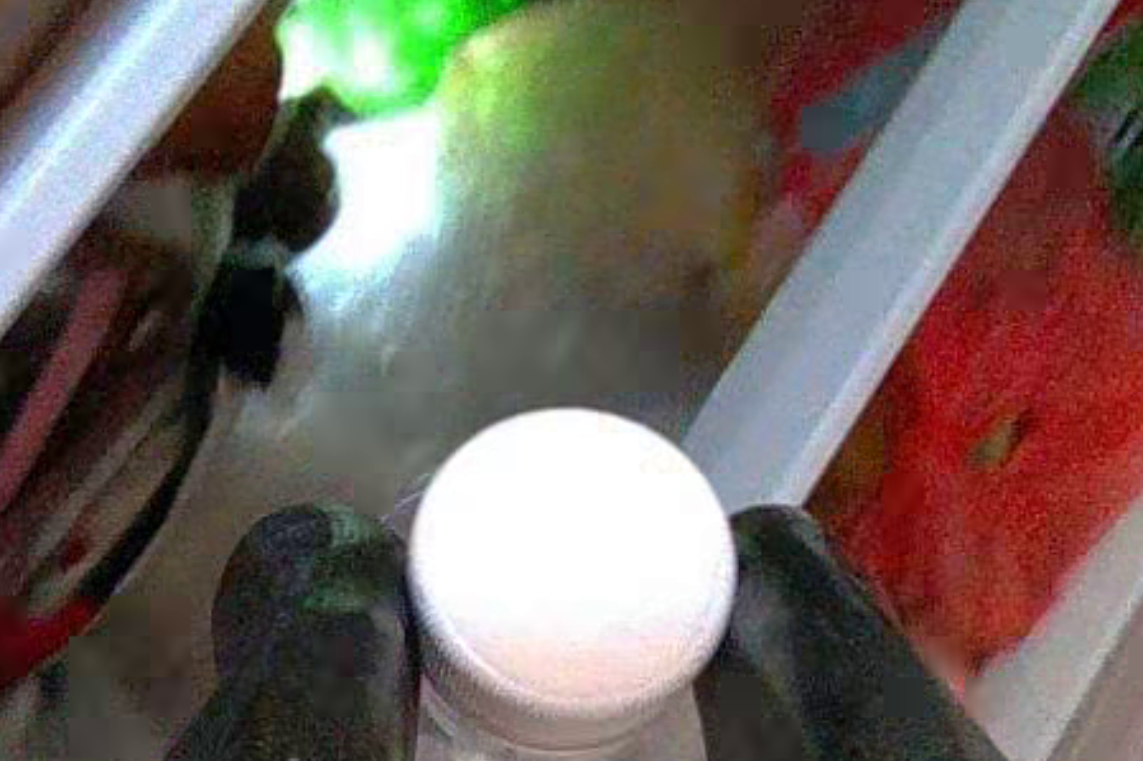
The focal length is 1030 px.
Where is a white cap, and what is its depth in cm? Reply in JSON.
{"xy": [568, 545], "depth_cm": 8.9}
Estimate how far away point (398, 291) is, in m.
0.458
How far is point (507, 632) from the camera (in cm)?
8.7
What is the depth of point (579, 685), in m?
0.086
